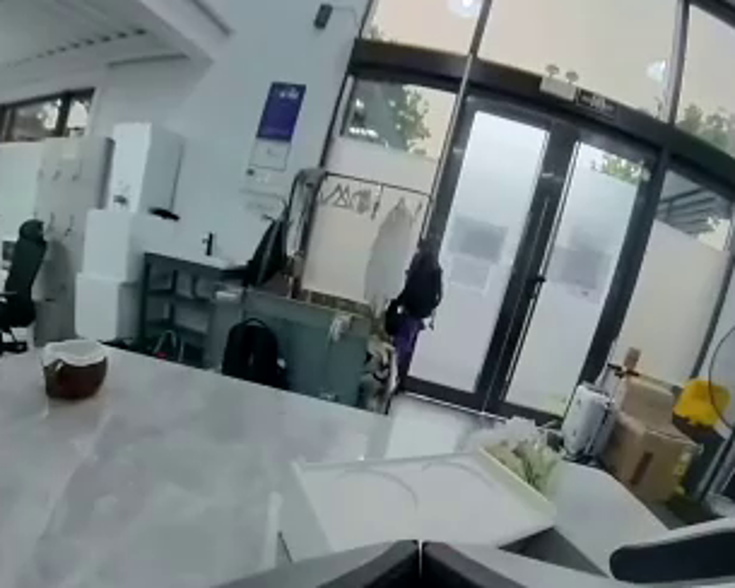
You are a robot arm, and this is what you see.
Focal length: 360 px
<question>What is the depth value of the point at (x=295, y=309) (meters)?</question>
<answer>About 2.33 m.</answer>
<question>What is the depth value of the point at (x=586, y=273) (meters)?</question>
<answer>About 2.59 m.</answer>
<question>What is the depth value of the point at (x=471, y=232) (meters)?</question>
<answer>About 2.76 m.</answer>
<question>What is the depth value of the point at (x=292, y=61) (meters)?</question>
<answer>About 2.68 m.</answer>
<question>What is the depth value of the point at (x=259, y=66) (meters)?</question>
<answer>About 2.74 m.</answer>
